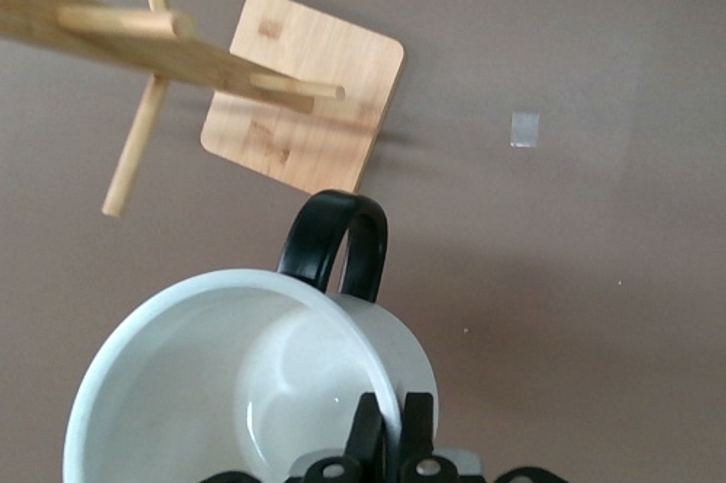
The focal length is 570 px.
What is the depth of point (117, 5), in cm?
54.8
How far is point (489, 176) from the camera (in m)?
0.509
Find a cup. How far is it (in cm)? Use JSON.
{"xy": [242, 370], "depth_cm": 19.9}
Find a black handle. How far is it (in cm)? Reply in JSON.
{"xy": [335, 213], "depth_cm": 17.6}
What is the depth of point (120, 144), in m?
0.558
